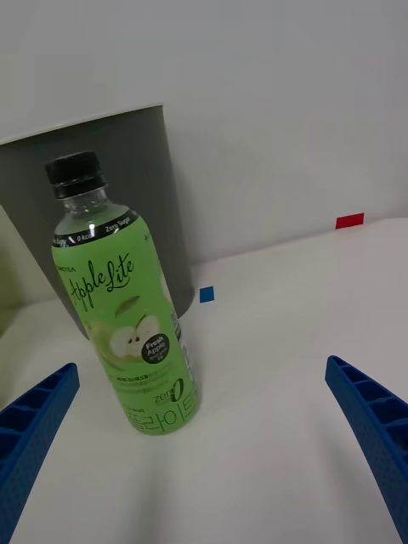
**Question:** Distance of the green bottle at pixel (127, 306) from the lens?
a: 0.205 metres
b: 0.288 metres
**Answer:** a

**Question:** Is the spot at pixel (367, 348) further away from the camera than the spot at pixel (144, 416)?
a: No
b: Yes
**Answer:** b

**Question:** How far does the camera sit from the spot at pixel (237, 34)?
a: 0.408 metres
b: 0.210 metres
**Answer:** a

